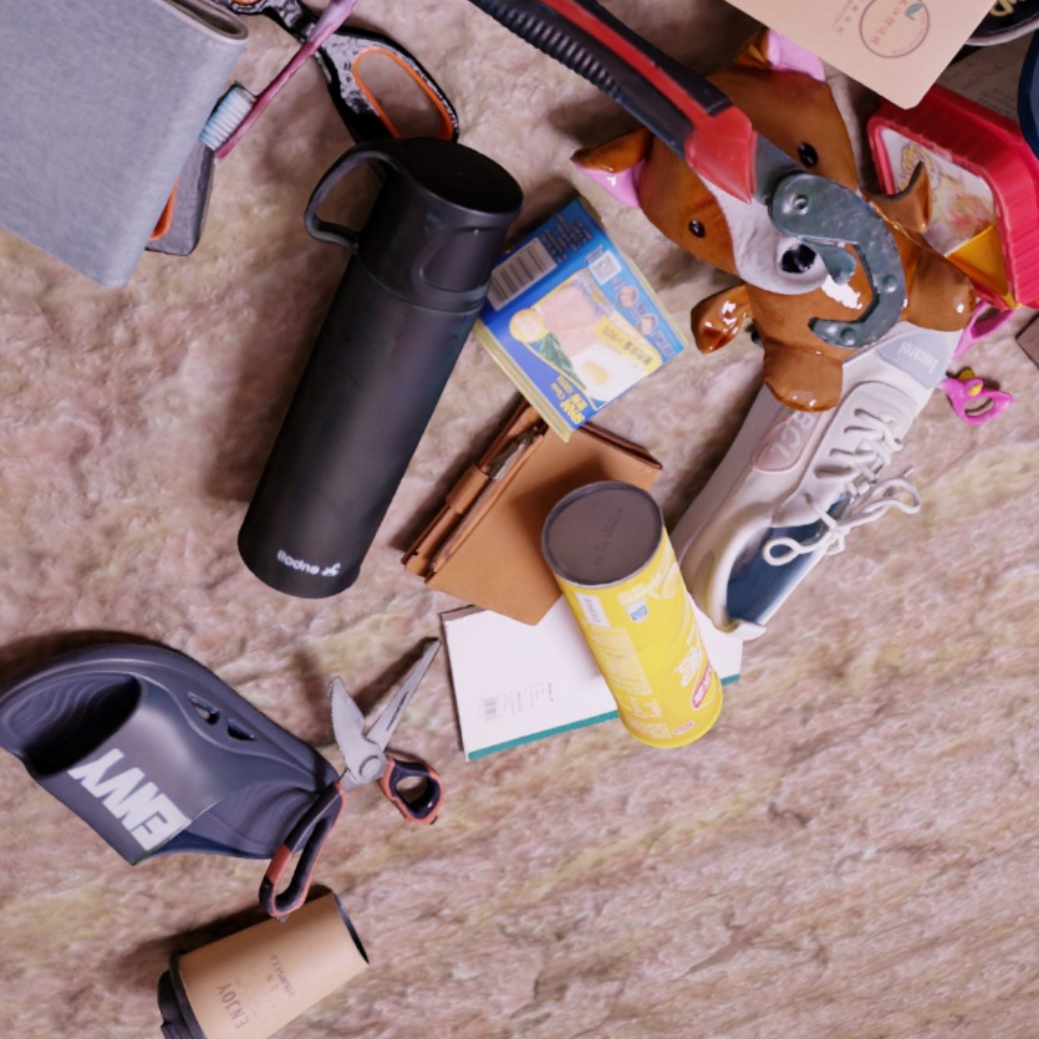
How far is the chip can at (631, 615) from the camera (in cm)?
81.9
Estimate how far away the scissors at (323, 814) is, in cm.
88.1
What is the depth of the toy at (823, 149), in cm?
66.0
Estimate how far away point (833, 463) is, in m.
0.75
